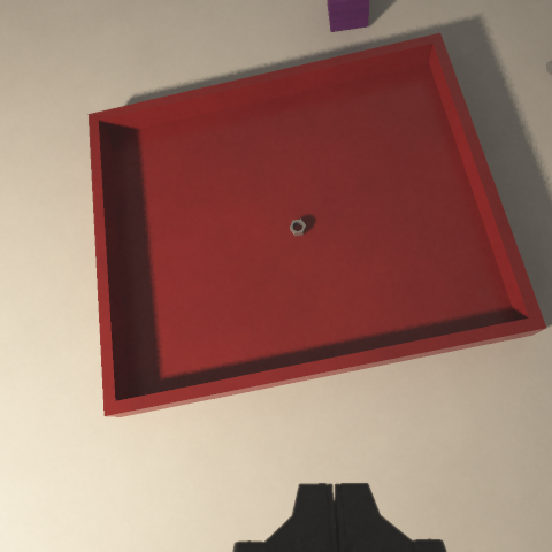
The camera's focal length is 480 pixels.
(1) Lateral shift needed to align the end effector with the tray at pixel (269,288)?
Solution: Left by 27 mm.
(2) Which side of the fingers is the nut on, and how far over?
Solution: Left by 10 mm.
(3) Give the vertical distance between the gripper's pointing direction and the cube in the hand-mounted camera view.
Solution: Up by 105 mm.
